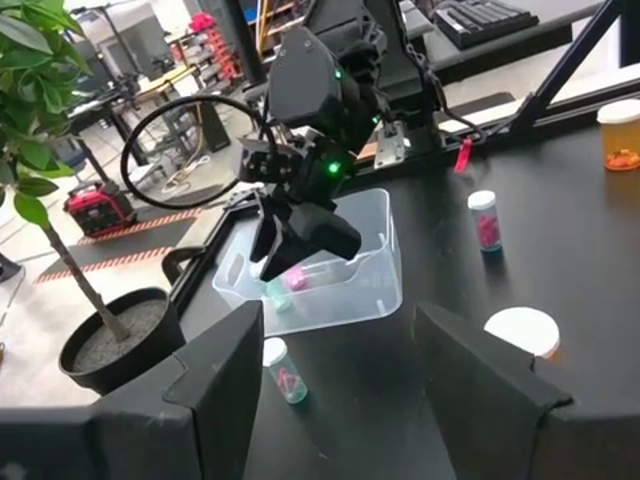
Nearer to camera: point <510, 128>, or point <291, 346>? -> point <291, 346>
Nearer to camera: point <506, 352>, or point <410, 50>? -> point <506, 352>
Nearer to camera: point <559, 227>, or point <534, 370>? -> point <534, 370>
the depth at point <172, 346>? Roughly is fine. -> ~418 millimetres
